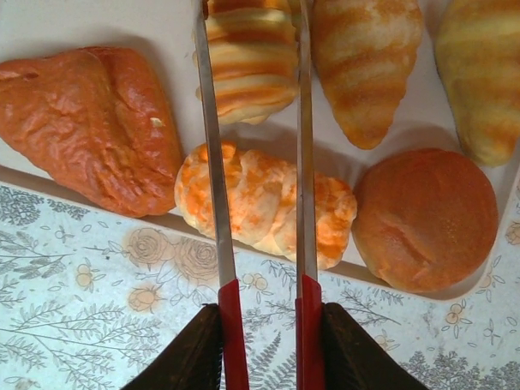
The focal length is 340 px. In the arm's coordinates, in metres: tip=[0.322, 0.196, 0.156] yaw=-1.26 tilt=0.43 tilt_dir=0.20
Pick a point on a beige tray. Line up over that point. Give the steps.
Beige tray: at (33, 27)
Going straight down, the gripper lands at: (260, 253)
Offset right in the image ~ -0.150 m
Offset up in the image ~ 0.151 m
Image right, in the arm's axes = (cos(yaw), sin(yaw)) = (cos(-1.26), sin(-1.26)) = (0.306, -0.952)
Image up, in the arm's axes = (-sin(yaw), cos(yaw)) = (0.952, 0.306)
Move = offset right * image right + offset up * image up = -0.150 * (0.306, -0.952) + 0.151 * (0.952, 0.306) = (0.098, 0.189) m
Goal = tip + move = (0.322, 0.196) + (0.098, 0.189) = (0.420, 0.385) m
Length of the move = sqrt(0.098**2 + 0.189**2) = 0.213 m
Lined up before the move (within 0.02 m)? 0.213 >= 0.02, so no
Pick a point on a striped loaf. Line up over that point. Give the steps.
Striped loaf: at (367, 40)
Going straight down, the gripper lands at: (260, 253)
Offset right in the image ~ 0.063 m
Offset up in the image ~ 0.123 m
Image right, in the arm's axes = (cos(yaw), sin(yaw)) = (cos(-1.26), sin(-1.26)) = (0.306, -0.952)
Image up, in the arm's axes = (-sin(yaw), cos(yaw)) = (0.952, 0.306)
Move = offset right * image right + offset up * image up = 0.063 * (0.306, -0.952) + 0.123 * (0.952, 0.306) = (0.136, -0.022) m
Goal = tip + move = (0.322, 0.196) + (0.136, -0.022) = (0.458, 0.174) m
Length of the move = sqrt(0.136**2 + (-0.022)**2) = 0.138 m
Lined up before the move (within 0.02 m)? 0.138 >= 0.02, so no
